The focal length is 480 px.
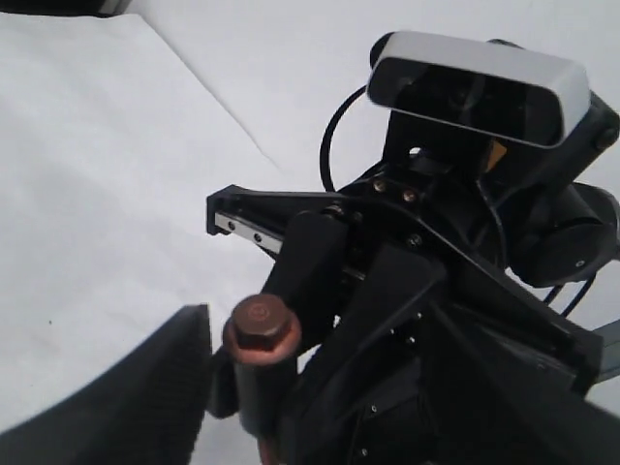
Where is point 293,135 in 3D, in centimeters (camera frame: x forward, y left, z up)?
(81.2, 3.0, 13.0)

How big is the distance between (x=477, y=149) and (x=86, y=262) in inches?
14.70

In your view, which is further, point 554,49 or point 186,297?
point 554,49

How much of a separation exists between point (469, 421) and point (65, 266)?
0.421 metres

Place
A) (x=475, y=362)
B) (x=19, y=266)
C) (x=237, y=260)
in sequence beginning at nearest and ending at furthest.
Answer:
(x=475, y=362) < (x=19, y=266) < (x=237, y=260)

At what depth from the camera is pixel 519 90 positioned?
18.1 centimetres

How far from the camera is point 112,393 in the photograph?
0.254 feet

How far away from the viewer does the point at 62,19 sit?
663 mm

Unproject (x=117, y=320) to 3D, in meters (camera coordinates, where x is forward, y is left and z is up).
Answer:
(0.434, 0.174, -0.098)

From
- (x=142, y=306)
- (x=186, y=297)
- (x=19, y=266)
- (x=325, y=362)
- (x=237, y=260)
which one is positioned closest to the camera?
(x=325, y=362)

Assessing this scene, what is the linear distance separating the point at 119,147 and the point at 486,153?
47.8 cm

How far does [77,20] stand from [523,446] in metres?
0.780

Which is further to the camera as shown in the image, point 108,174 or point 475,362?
point 108,174

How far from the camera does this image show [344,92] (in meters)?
0.758

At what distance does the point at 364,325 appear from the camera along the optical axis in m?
0.151

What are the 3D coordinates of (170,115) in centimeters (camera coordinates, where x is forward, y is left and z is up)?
(70.5, 20.6, 14.1)

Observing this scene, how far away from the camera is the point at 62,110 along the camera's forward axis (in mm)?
550

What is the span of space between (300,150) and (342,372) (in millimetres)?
692

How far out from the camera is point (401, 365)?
0.157 m

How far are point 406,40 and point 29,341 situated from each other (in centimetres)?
35.0

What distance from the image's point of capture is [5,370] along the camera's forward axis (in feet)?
1.131

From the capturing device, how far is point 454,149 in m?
0.223

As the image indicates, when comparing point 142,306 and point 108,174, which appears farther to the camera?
point 108,174
